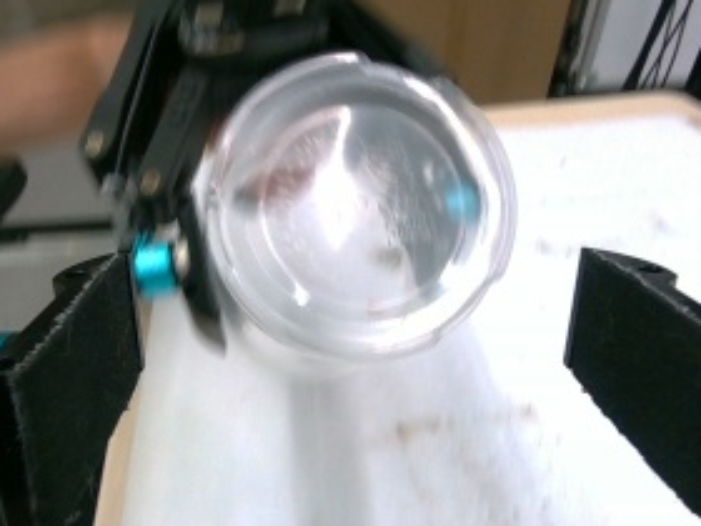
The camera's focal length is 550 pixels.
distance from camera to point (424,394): 30.7 cm
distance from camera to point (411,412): 29.8 cm
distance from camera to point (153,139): 15.9 cm
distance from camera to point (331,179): 12.9 cm
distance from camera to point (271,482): 26.4 cm
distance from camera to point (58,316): 7.0 cm
